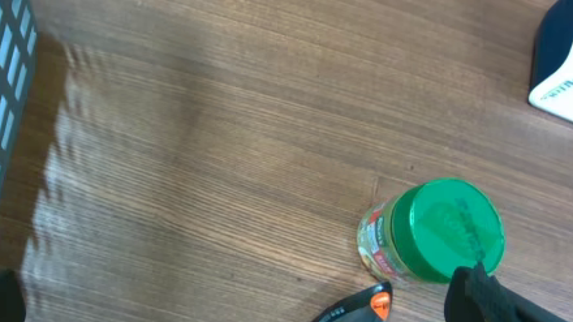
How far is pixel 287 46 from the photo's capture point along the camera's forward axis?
39.8 centimetres

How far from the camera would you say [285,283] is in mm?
329

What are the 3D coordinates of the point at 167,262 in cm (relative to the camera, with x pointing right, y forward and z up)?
(-8.9, 31.0, -7.6)

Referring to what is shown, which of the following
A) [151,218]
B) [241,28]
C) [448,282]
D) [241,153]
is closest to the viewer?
[448,282]

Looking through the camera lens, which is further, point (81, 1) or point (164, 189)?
point (81, 1)

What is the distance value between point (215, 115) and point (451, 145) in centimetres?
21.8

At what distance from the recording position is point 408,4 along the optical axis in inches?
17.77

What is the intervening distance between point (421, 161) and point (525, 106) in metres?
0.138

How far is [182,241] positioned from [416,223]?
0.166m

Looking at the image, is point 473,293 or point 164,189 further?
point 164,189

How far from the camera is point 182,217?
0.324 meters

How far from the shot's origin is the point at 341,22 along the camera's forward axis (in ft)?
1.386

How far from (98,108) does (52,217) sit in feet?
0.307

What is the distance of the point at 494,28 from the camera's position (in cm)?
47.0

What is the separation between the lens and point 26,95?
292 millimetres

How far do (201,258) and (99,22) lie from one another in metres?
0.226

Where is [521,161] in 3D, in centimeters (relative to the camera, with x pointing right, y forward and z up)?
(21.8, 42.2, 0.1)

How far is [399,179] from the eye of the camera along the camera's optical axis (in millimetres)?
383

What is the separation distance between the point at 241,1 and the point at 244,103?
10.9 centimetres

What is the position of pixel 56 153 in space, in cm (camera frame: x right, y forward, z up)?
(-18.0, 31.3, 0.6)

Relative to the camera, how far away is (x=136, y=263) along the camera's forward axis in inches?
11.98

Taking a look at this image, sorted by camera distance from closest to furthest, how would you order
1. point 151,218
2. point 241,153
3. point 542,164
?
1. point 151,218
2. point 241,153
3. point 542,164

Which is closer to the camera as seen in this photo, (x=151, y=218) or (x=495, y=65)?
(x=151, y=218)
